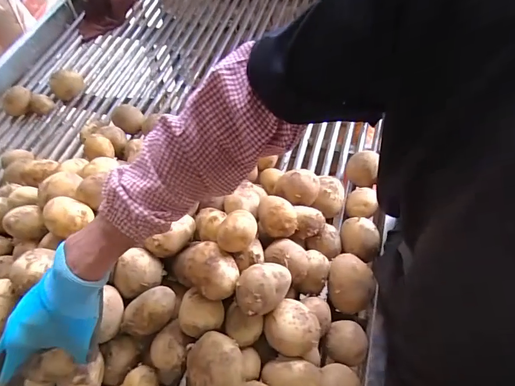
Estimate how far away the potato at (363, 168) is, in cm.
65.2
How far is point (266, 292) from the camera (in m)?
0.444
